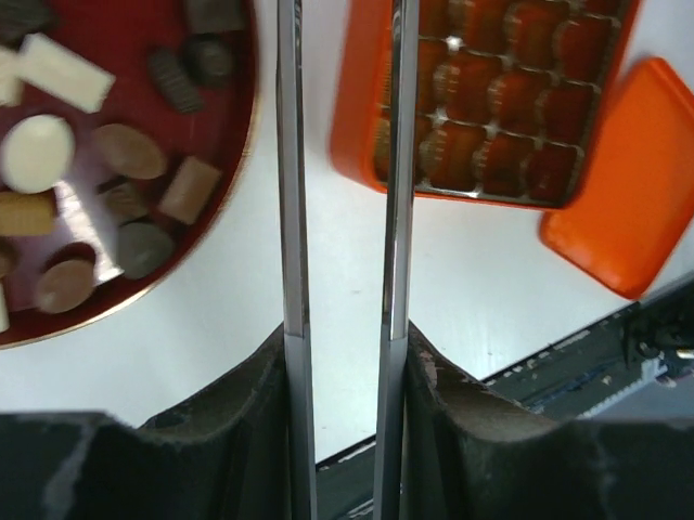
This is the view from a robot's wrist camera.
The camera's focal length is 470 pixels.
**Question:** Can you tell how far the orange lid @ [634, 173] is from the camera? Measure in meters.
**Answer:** Close to 0.435 meters.

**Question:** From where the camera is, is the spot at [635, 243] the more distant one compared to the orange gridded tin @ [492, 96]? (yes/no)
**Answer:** Yes.

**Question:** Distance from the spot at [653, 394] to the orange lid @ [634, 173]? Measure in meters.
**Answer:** Roughly 0.322 meters in a straight line.

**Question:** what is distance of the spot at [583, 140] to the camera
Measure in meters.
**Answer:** 0.335 meters.

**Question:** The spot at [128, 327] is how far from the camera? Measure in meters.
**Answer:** I'd say 0.300 meters.

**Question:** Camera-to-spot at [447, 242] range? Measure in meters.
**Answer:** Somewhere near 0.379 meters.

